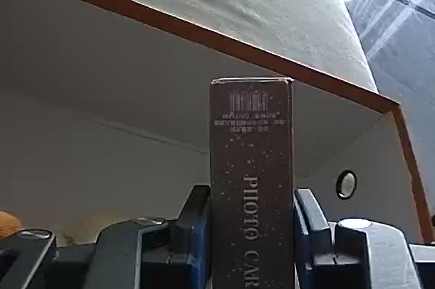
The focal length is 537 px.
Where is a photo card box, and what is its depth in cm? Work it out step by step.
Position in the image: (251, 204)
Edges: (211, 212), (292, 211)
Apparent span = sqrt((292 - 211)**2 + (212 - 211)**2) = 81 px
Real span ~ 1.9 cm
Depth = focal length * real span / apparent span = 537 * 1.9 / 81 = 12.6 cm
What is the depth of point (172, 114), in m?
0.34
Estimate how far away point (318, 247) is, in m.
0.10
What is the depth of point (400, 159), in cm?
34.5
